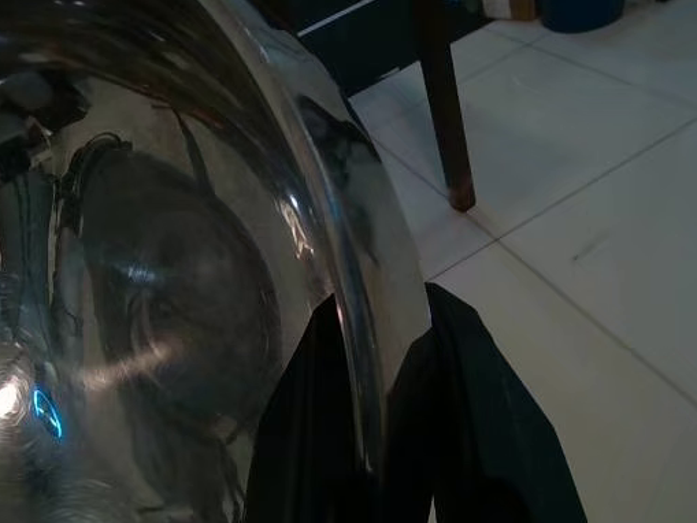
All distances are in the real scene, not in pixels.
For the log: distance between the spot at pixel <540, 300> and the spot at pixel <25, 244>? It comes to 893 millimeters.
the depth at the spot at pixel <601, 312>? I'd say 893 millimeters.
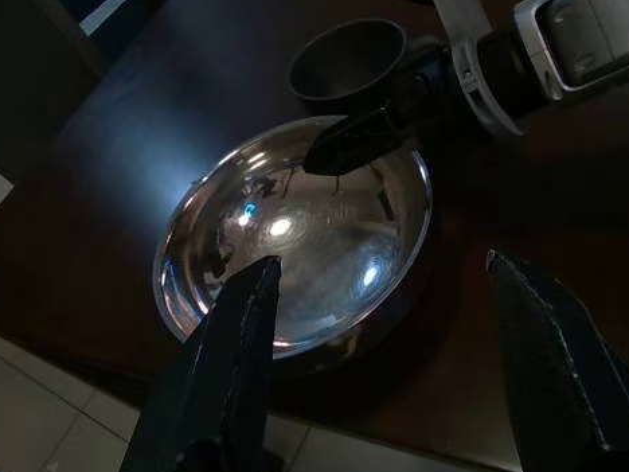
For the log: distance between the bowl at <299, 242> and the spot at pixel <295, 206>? It comes to 31 millimeters.
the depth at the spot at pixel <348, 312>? I'd say 326 millimeters.
